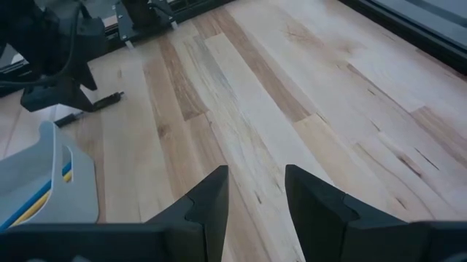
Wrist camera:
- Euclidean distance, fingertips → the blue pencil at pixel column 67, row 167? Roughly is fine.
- 11 inches
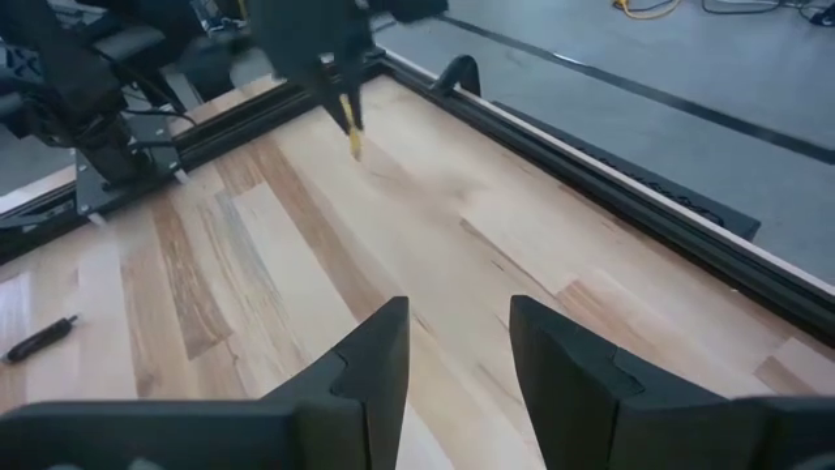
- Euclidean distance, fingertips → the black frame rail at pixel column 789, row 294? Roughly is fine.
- 11 inches
